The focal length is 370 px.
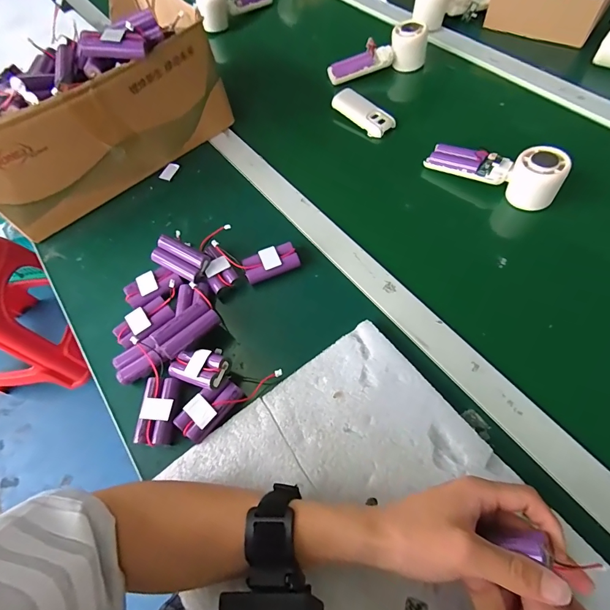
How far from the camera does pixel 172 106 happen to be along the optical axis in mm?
502

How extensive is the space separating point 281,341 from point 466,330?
332 mm

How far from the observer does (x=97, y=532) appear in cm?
25.4

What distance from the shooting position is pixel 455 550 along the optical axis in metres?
0.22

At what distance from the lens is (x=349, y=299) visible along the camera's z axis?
0.43 meters

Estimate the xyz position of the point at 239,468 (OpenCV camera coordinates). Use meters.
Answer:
(-0.061, 0.151, 0.338)

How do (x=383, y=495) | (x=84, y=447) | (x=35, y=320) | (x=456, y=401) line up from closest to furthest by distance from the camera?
(x=383, y=495) < (x=456, y=401) < (x=84, y=447) < (x=35, y=320)

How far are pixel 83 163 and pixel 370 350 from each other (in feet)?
1.43

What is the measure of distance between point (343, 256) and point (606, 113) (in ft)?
1.43

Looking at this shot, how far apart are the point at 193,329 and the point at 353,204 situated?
0.39 metres

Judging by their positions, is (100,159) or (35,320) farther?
(35,320)

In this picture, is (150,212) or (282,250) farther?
(150,212)

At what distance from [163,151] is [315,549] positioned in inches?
21.01

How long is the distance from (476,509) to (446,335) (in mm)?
185

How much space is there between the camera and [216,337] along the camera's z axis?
408 millimetres

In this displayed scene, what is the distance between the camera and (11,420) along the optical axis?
115.6cm

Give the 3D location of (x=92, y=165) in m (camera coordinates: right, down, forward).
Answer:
(-0.282, -0.185, 0.486)

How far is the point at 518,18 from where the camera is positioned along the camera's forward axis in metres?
0.63

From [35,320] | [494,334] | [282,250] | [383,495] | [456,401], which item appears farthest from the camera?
[35,320]

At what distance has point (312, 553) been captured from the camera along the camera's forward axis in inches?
10.13

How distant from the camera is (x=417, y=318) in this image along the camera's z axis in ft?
1.33

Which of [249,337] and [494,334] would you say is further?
[494,334]

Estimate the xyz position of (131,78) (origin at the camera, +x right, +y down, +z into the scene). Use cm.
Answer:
(-20.8, -27.1, 43.9)
